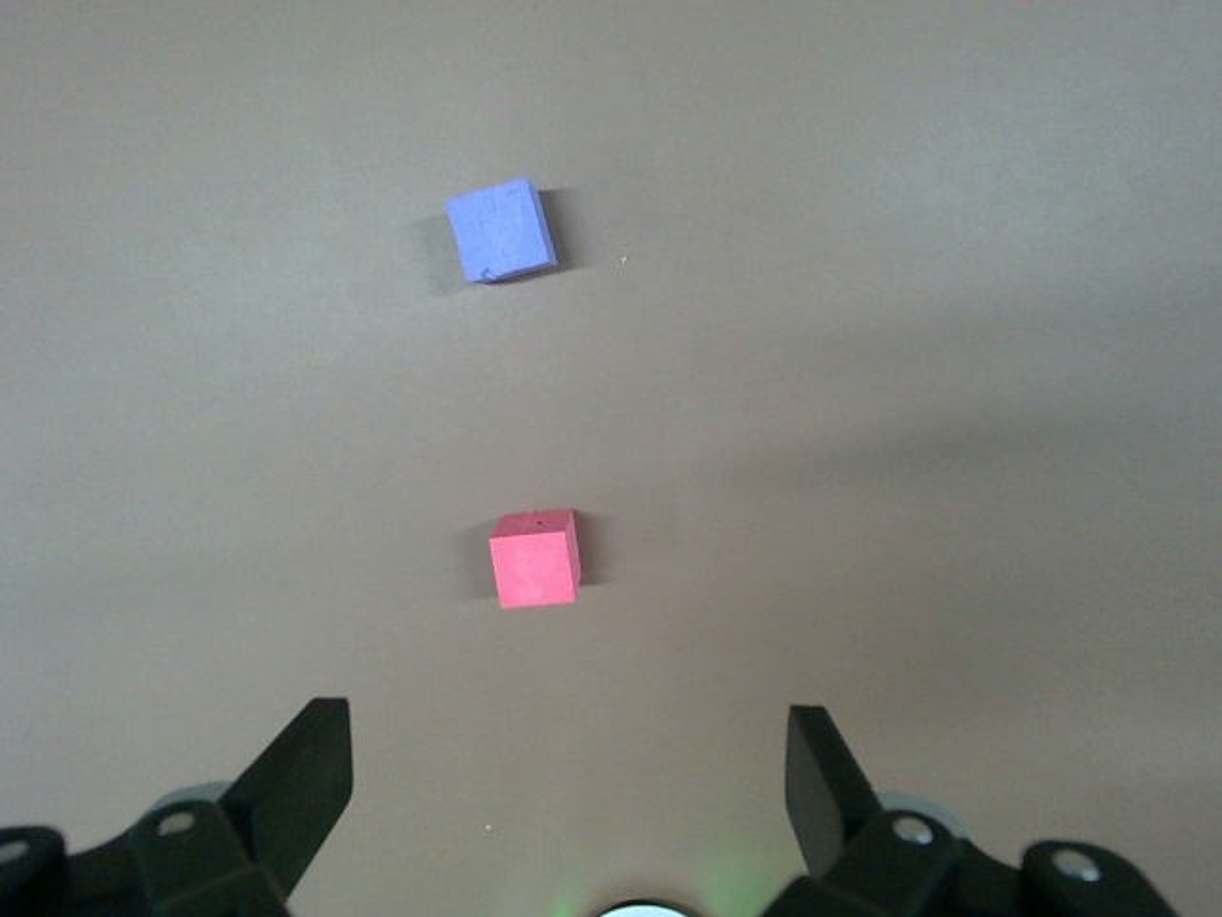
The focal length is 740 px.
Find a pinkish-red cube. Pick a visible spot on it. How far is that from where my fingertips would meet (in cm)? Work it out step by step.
Where the fingertips would meet: pixel (570, 746), depth ≈ 16.4 cm
Pinkish-red cube: pixel (537, 564), depth ≈ 57.5 cm
Forward = object depth − fingertip depth = 57.5 − 16.4 = 41.1 cm
Right of the fingertips ≈ -5.1 cm
Down from the fingertips ≈ 1.3 cm
Total distance = √(forward² + right² + down²) = √(41.1² + (-5.1)² + 1.3²) = 41.4 cm
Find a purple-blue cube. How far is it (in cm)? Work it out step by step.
Location: (499, 220)
Opposite edges: (456, 244), (544, 220)
Span in the image = √((544 − 456)² + (244 − 220)²) = 91 px
Real span ≈ 6.5 cm
Depth = focal length × real span ÷ span in the image = 740 × 6.5 ÷ 91 = 52.9 cm
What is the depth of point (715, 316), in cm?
58.3
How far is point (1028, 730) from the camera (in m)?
0.654
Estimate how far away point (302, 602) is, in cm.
65.0
